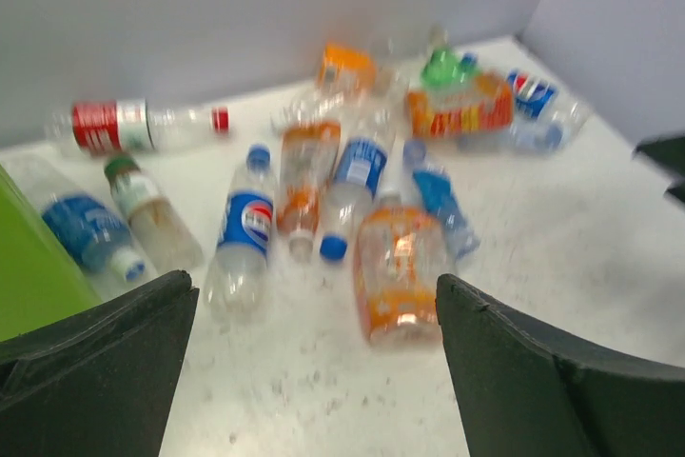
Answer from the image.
If this photo were flipped vertically, which side of the orange juice bottle at pixel x=310, y=142 would the cap at pixel x=126, y=262 appear on, left or right?
left
If the arm is centered on the cap at pixel x=126, y=262 and needs to be centered on the orange juice bottle at pixel x=310, y=142, does it move right or left in the camera view?
right
